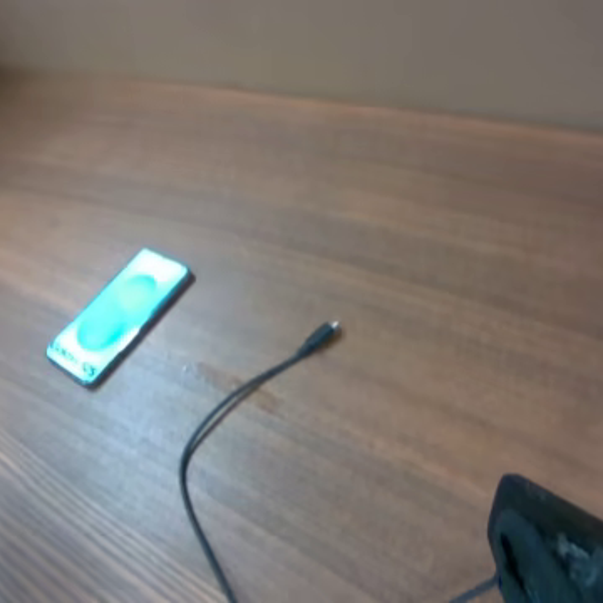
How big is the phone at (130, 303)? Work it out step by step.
Real size ≈ 14.3 cm
Edge pixels: (65, 371), (173, 261)
Apparent size = √((173 − 65)² + (371 − 261)²) = 154 px
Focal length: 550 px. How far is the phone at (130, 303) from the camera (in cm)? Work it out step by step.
Distance from the camera = focal length × real size / apparent size = 550 × 14.3 / 154 = 51.1 cm
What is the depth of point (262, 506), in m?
0.371
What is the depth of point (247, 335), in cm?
46.3
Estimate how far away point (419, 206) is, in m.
0.506
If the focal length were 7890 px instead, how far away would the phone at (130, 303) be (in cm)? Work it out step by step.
Distance from the camera = focal length × real size / apparent size = 7890 × 14.3 / 154 = 732.6 cm
